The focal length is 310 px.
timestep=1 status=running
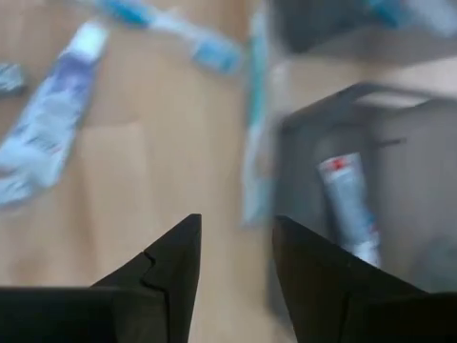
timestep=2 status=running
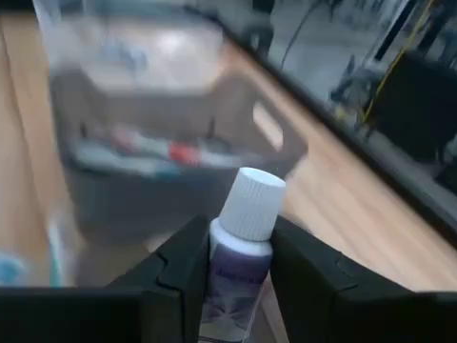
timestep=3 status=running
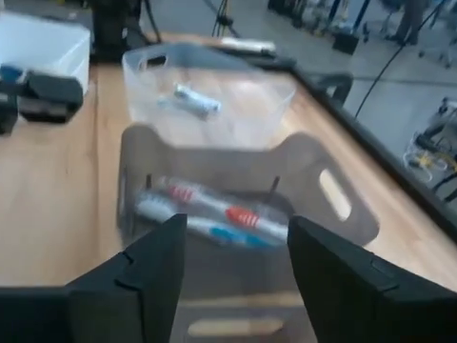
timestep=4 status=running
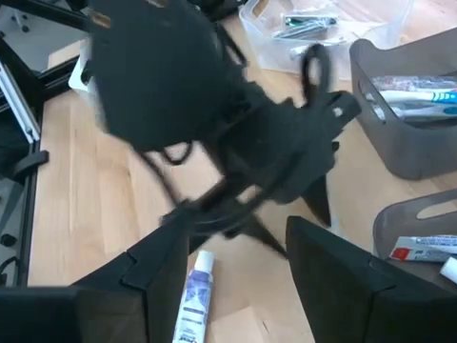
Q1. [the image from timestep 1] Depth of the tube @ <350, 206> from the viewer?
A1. Approximately 0.268 meters

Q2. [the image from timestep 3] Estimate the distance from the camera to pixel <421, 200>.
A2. Approximately 0.406 meters

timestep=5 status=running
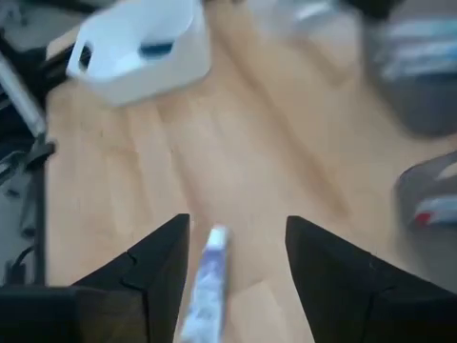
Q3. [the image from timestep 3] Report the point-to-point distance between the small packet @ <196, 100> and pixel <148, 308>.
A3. Approximately 0.439 meters

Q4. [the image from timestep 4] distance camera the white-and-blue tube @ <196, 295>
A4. Approximately 0.277 meters

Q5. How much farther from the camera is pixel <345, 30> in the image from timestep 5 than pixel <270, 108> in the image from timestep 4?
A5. 0.199 meters

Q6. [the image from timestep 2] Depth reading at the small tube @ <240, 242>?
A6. Approximately 0.088 meters

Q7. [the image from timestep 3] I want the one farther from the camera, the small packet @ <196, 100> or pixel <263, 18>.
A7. Pixel <263, 18>

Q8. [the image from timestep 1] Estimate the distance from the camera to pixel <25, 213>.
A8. Approximately 0.186 meters

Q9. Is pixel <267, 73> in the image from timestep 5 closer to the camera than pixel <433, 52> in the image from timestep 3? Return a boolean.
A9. True

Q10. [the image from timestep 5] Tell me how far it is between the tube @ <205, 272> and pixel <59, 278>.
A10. Approximately 0.190 meters

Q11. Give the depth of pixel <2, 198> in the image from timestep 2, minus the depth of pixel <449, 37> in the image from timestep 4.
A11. -0.090 meters

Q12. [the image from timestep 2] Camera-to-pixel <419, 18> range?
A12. Approximately 2.630 meters

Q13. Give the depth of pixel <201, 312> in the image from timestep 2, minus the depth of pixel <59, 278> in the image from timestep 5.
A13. -0.253 meters

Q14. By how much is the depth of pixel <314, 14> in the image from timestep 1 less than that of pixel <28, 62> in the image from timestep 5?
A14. 0.270 meters

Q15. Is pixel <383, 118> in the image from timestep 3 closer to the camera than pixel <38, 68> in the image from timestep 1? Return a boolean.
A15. False

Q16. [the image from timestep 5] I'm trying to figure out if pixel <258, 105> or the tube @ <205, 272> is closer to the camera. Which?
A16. The tube @ <205, 272>

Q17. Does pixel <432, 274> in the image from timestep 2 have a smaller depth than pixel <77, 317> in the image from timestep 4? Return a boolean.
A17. False

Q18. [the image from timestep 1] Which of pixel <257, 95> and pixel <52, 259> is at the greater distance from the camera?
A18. Pixel <257, 95>

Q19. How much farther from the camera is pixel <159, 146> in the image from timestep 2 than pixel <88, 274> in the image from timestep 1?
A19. 0.089 meters

